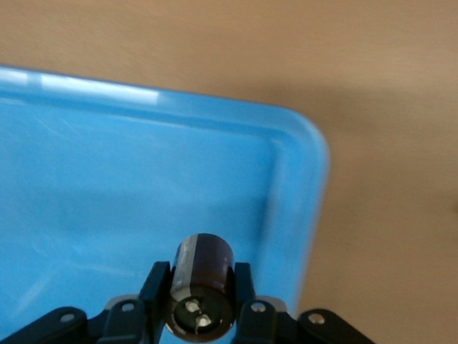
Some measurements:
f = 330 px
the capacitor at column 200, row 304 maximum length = 5 centimetres
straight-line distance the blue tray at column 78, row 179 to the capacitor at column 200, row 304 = 16 centimetres
